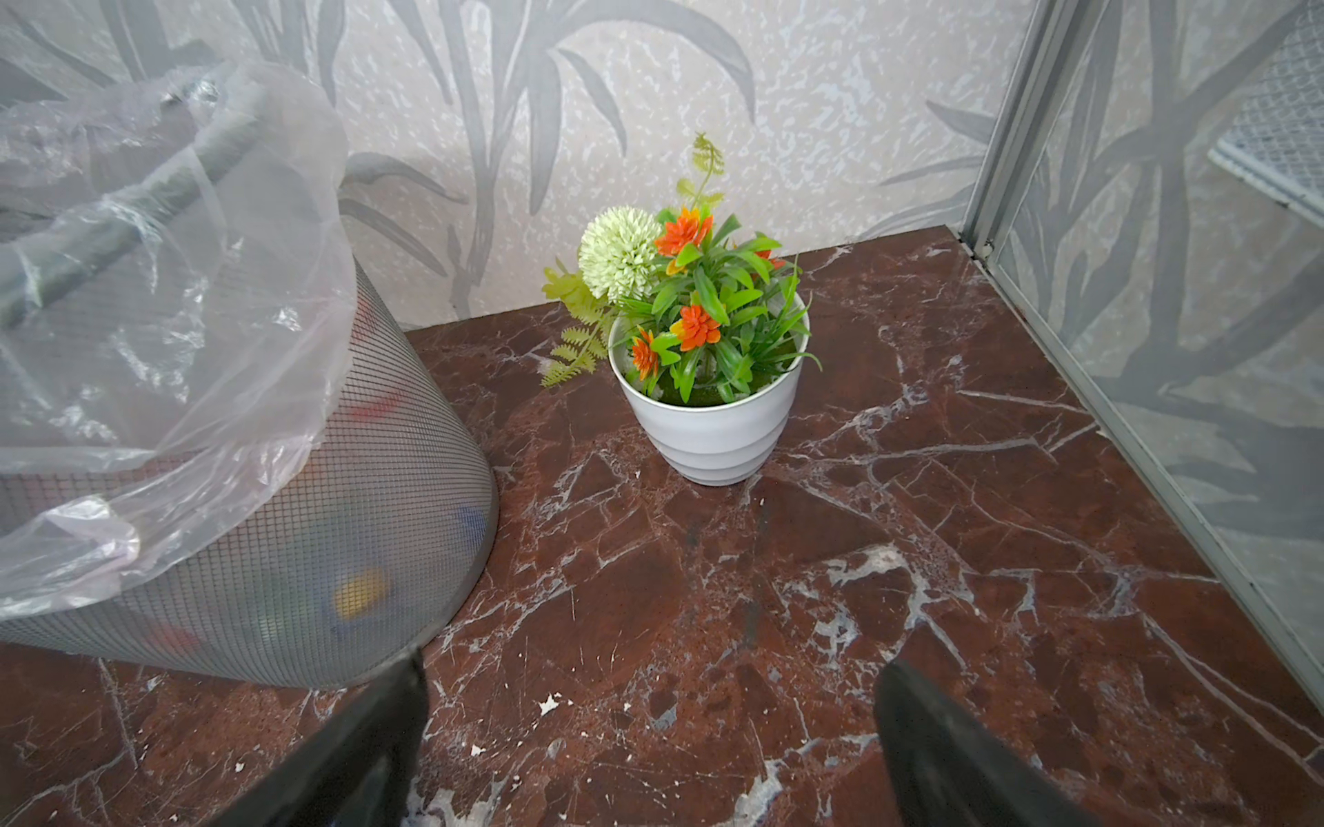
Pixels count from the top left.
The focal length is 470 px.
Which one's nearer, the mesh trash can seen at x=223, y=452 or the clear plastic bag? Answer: The clear plastic bag.
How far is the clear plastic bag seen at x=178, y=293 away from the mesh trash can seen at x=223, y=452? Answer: Roughly 60 mm.
